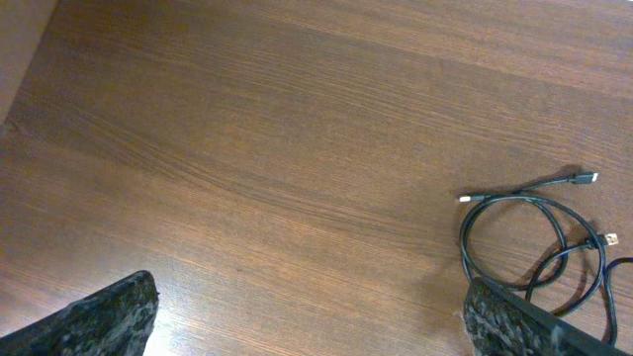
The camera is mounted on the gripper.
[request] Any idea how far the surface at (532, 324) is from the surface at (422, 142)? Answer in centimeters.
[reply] 39.2 centimetres
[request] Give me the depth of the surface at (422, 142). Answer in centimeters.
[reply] 44.0 centimetres
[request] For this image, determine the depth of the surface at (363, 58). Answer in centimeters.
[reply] 46.9 centimetres
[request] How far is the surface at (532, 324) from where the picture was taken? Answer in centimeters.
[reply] 6.9 centimetres
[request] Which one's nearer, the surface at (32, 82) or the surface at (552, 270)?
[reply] The surface at (552, 270)
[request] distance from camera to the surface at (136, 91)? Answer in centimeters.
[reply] 49.1 centimetres
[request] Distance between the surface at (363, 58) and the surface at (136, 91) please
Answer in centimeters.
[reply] 34.8 centimetres
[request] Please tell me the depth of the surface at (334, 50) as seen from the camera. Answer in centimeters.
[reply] 47.5 centimetres
